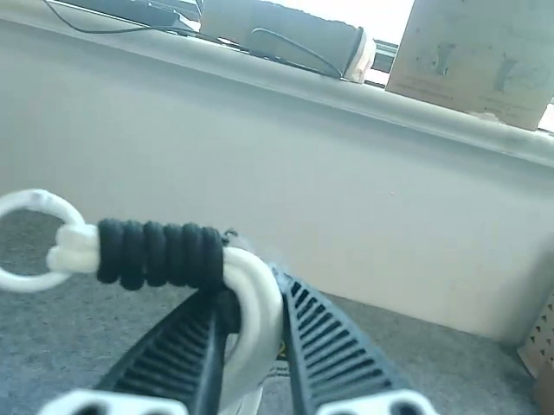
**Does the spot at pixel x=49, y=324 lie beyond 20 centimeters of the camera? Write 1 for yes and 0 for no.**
1

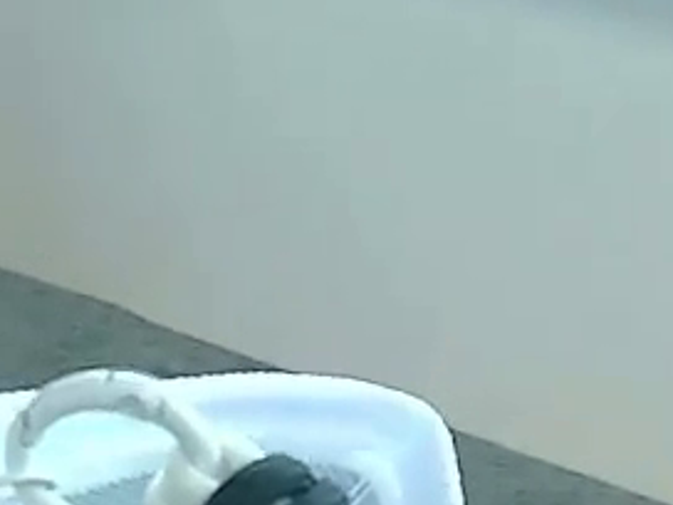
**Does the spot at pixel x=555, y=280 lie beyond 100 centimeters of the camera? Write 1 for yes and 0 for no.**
0

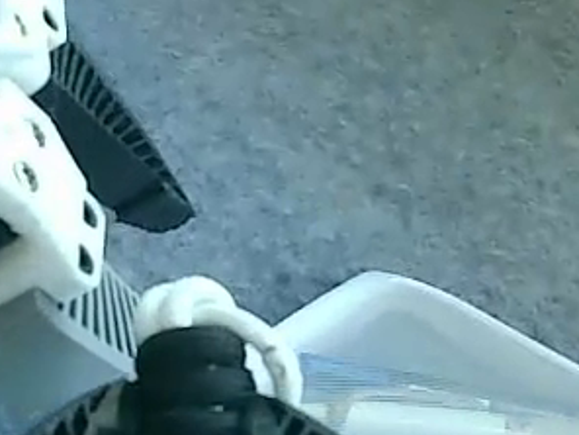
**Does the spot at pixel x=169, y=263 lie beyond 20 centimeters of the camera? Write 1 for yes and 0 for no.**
1

